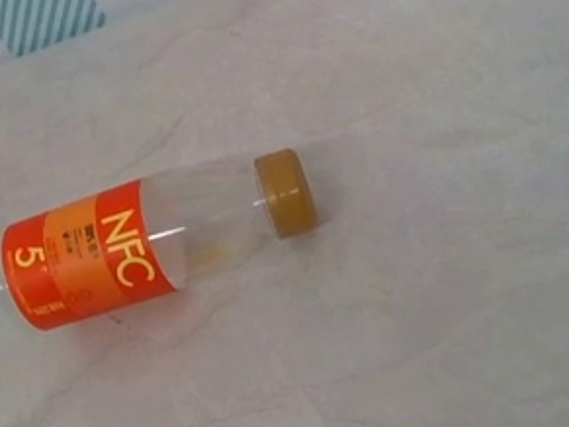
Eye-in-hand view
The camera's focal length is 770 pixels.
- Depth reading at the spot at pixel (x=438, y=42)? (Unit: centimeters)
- About 42.6 cm.
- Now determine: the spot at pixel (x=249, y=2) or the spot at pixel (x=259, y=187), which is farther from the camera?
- The spot at pixel (x=249, y=2).
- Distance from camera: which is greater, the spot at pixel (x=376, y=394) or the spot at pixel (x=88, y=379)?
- The spot at pixel (x=88, y=379).
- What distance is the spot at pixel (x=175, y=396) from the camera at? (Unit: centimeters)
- About 35.5 cm.
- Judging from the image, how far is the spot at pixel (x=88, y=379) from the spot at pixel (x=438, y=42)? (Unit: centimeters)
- About 25.4 cm.
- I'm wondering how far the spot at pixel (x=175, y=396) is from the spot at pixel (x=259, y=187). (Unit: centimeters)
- About 10.6 cm.
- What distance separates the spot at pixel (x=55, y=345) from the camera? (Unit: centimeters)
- About 40.1 cm.
